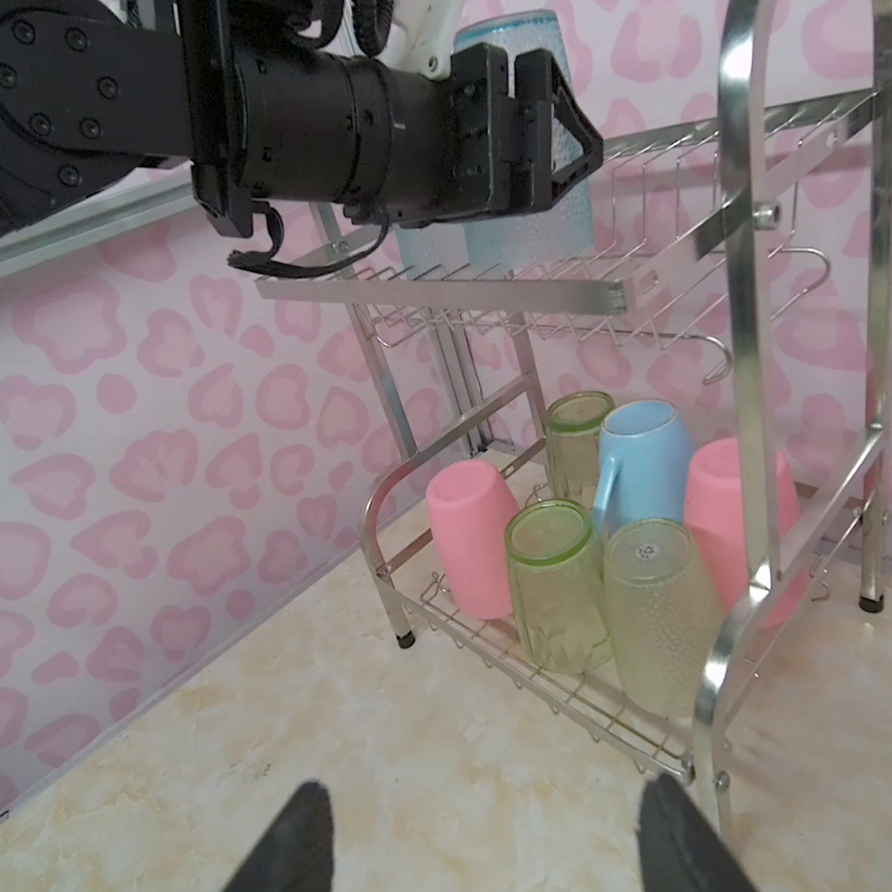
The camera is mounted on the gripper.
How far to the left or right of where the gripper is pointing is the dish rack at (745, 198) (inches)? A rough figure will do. 4 in to the right
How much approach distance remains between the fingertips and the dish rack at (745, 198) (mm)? 177 mm
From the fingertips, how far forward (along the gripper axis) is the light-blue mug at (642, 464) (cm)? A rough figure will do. 34 cm
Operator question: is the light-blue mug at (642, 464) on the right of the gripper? Yes
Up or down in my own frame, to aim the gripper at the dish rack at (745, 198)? Up
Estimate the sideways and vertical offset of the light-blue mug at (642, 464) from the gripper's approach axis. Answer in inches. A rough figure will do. 5 in to the right, then 5 in down
